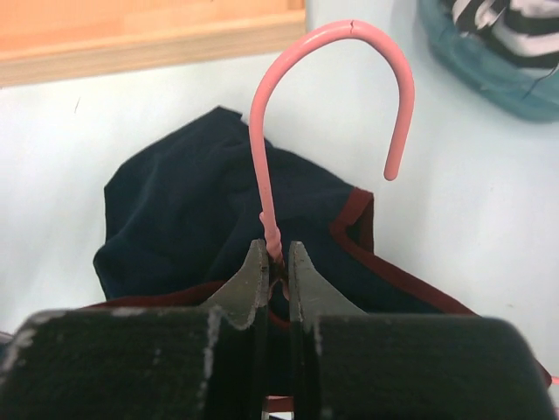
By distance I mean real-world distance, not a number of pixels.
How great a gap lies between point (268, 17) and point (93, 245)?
14.17 inches

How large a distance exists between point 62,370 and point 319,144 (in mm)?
407

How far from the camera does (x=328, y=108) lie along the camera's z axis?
433 mm

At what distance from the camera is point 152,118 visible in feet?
1.52

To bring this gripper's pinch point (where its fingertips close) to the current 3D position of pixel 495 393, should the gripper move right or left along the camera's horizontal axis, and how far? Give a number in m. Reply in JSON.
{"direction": "right", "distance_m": 0.020}

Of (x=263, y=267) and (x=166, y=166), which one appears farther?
(x=166, y=166)

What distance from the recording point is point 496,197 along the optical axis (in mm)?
377

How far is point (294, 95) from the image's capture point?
44.4 centimetres

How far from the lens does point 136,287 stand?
360 mm

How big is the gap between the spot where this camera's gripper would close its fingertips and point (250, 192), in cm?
19.9

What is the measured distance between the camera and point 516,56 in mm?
335

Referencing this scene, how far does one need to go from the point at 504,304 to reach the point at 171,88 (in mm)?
483

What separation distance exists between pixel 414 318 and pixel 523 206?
419 millimetres

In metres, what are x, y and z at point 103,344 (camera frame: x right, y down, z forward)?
(-0.018, 0.013, 0.033)

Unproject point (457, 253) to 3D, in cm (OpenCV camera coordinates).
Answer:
(18.8, 4.4, 36.8)

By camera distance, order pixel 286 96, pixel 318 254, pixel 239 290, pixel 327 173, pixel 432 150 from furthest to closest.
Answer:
1. pixel 286 96
2. pixel 432 150
3. pixel 327 173
4. pixel 318 254
5. pixel 239 290

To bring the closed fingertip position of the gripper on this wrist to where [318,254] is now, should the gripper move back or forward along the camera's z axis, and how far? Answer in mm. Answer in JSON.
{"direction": "forward", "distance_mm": 179}

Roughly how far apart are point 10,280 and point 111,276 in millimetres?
170

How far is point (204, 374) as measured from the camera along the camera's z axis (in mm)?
32

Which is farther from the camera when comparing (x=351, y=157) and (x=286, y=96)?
(x=286, y=96)

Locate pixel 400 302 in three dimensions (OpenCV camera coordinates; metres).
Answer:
(0.099, 0.076, 0.288)

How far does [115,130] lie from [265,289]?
0.46 metres

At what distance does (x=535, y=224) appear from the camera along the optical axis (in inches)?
14.36

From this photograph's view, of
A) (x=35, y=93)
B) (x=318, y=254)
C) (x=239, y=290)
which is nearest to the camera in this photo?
(x=239, y=290)

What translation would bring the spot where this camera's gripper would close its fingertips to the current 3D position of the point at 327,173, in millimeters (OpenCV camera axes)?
(47, -57, 205)

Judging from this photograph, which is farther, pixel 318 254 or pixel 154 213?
pixel 154 213

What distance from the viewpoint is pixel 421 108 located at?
0.42m
